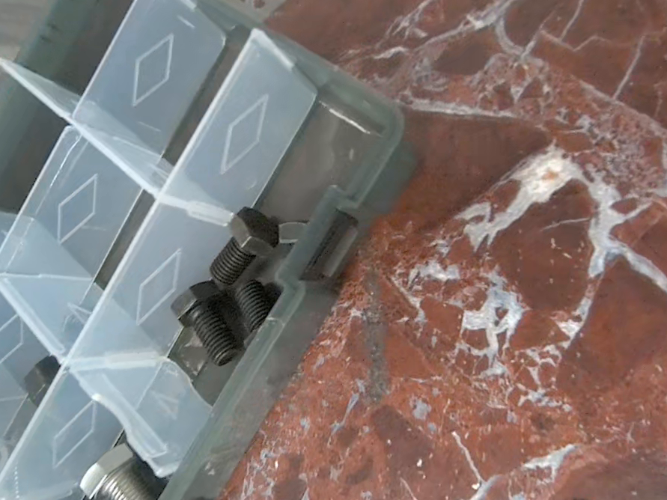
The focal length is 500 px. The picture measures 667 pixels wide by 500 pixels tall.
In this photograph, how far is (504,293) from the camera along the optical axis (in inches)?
7.90

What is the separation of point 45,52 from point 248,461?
0.715 ft

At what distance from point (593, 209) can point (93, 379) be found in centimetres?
20.7

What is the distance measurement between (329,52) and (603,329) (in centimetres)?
17.2

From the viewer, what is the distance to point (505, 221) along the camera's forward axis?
0.668 feet

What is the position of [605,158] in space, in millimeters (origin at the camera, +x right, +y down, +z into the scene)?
(108, -34, 189)

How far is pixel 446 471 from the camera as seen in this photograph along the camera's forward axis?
203 mm

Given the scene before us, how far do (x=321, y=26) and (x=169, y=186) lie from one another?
0.111 m

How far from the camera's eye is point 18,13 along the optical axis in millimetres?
348

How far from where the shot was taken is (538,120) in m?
0.202

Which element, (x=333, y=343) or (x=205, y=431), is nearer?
(x=205, y=431)

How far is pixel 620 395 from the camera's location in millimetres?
179

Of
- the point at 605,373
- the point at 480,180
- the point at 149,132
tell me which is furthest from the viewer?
the point at 149,132

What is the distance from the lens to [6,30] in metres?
0.351

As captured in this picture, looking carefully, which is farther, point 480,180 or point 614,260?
point 480,180

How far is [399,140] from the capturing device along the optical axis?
180mm

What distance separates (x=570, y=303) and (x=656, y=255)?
0.035m

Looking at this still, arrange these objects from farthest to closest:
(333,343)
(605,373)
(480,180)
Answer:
(333,343), (480,180), (605,373)

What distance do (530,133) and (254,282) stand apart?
13.5 cm

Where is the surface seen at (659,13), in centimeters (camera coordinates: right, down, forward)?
(13.0, -8.8, 18.7)

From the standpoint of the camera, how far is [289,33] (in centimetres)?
26.0

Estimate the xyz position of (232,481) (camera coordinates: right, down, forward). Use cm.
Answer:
(-4.5, 10.0, 24.3)

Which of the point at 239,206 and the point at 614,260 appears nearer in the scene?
the point at 614,260
